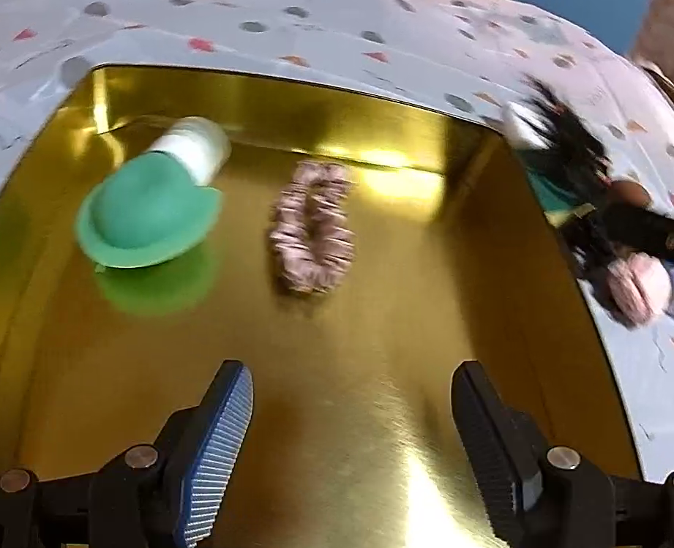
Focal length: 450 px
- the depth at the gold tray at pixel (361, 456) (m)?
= 0.184
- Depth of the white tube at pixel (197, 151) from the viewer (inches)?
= 8.6
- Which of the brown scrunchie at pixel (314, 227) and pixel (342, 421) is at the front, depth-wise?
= pixel (342, 421)
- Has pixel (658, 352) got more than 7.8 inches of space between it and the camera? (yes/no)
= yes
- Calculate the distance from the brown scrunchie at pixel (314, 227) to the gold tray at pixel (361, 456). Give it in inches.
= 4.5
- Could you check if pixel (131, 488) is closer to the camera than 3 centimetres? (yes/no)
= no
